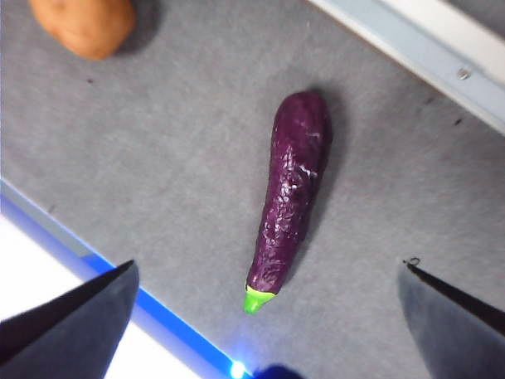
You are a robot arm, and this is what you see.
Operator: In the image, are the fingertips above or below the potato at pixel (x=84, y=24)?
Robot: In the image, the fingertips are below the potato at pixel (x=84, y=24).
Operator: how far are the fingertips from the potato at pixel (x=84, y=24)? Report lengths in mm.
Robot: The gap is 216 millimetres.
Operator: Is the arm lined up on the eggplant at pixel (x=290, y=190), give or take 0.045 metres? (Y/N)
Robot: Y
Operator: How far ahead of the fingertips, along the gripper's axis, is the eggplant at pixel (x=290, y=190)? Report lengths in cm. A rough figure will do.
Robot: 13 centimetres in the pointing direction.
